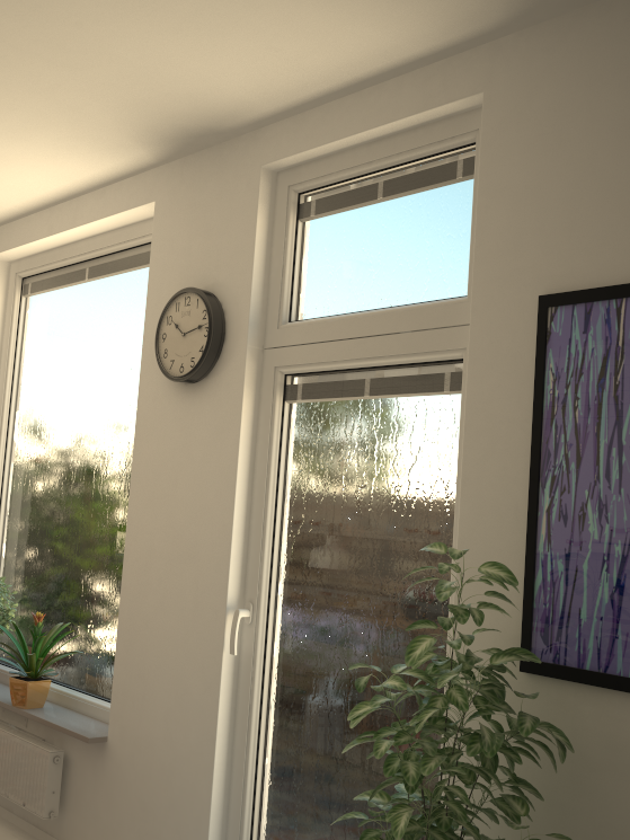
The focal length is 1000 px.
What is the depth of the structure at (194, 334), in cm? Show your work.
Endpoints: (190, 287), (190, 383)
True size ≈ 37.1 cm
Apparent size = 383 - 287 = 96 px
Distance from the camera = focal length × true size / apparent size = 1000 × 37.1 / 96 = 386.5 cm
